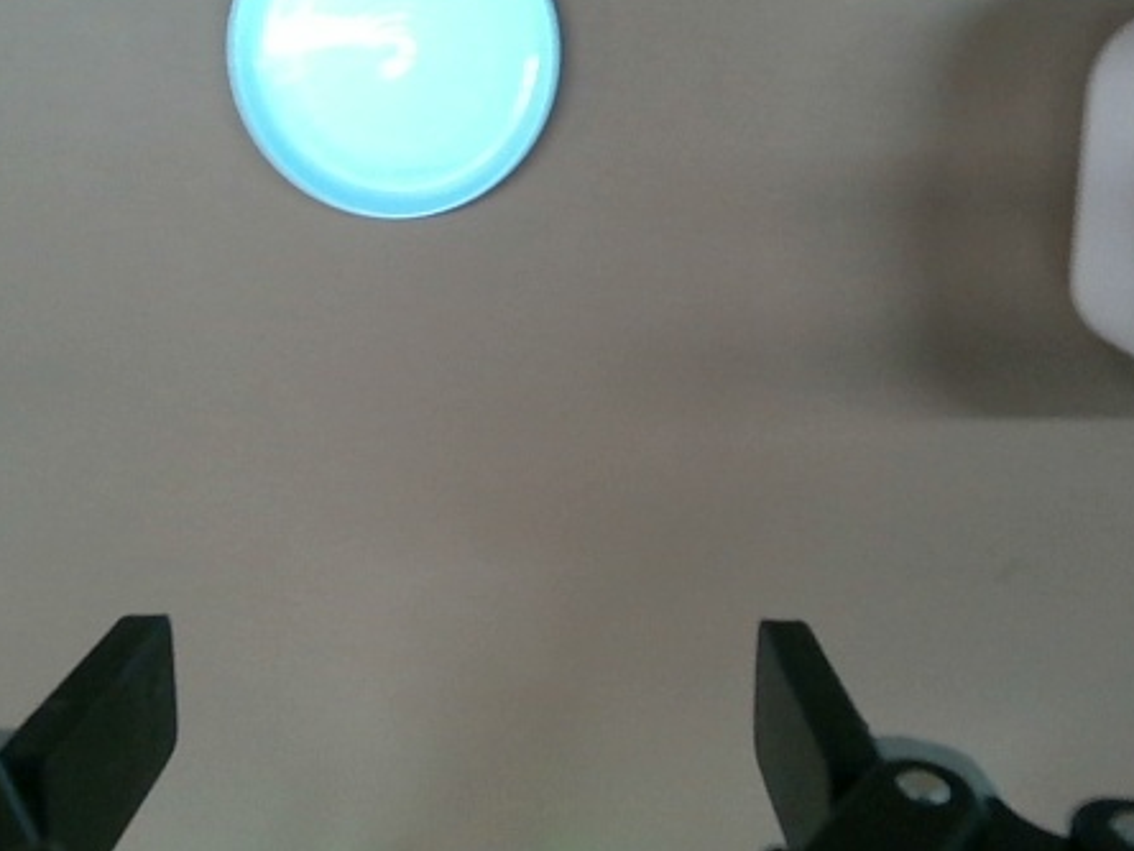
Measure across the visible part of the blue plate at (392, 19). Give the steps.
True size ≈ 18.7 cm
Opposite edges: (228, 49), (558, 49)
Apparent size = 558 − 228 = 330 px
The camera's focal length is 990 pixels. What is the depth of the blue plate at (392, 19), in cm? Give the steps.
Depth = focal length × true size / apparent size = 990 × 18.7 / 330 = 56.1 cm
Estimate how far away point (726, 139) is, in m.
0.583
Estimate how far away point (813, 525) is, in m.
0.631
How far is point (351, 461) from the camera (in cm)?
62.9
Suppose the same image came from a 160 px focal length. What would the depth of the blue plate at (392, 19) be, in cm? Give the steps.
Depth = focal length × true size / apparent size = 160 × 18.7 / 330 = 9.1 cm
